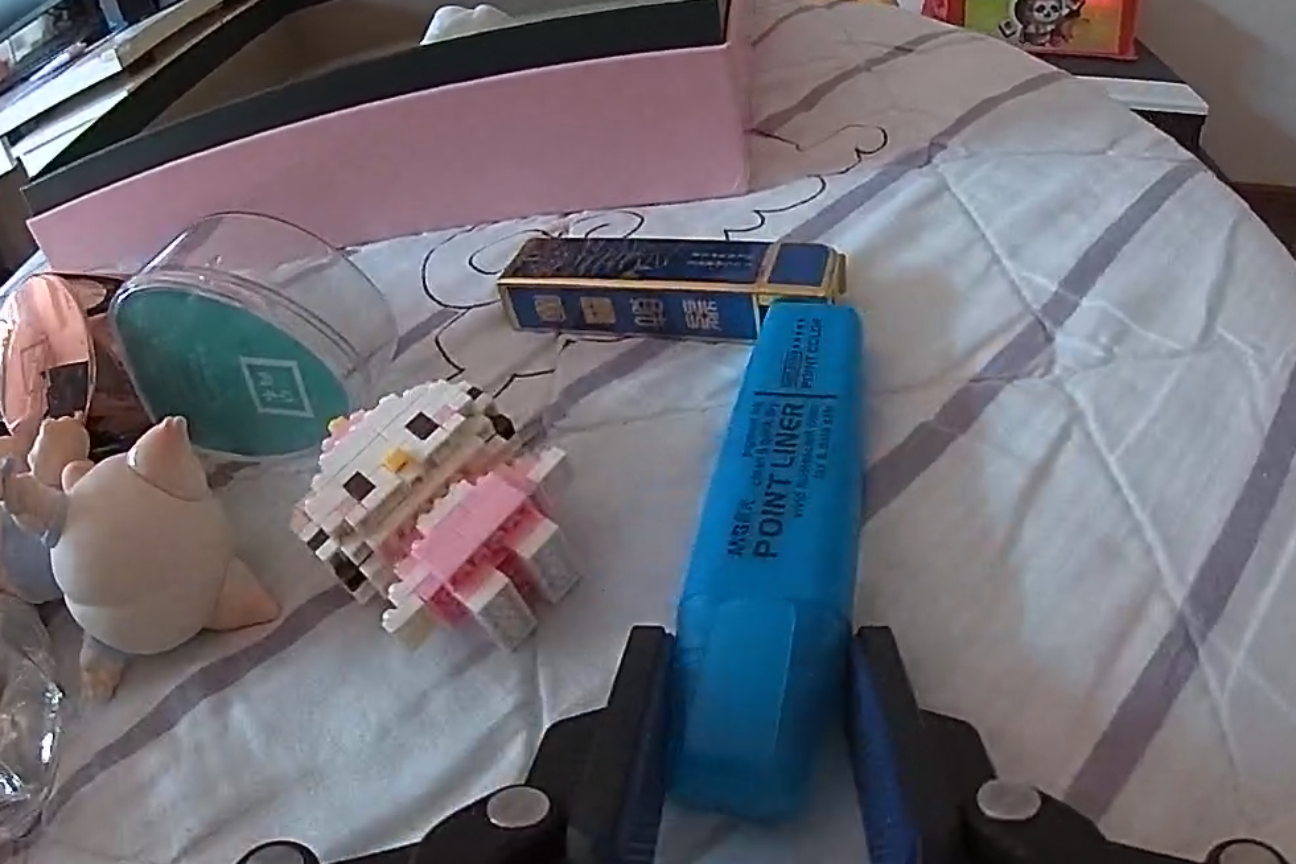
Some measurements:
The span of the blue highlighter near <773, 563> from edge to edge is 2.4 centimetres.
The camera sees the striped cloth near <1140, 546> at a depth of 12.9 centimetres.
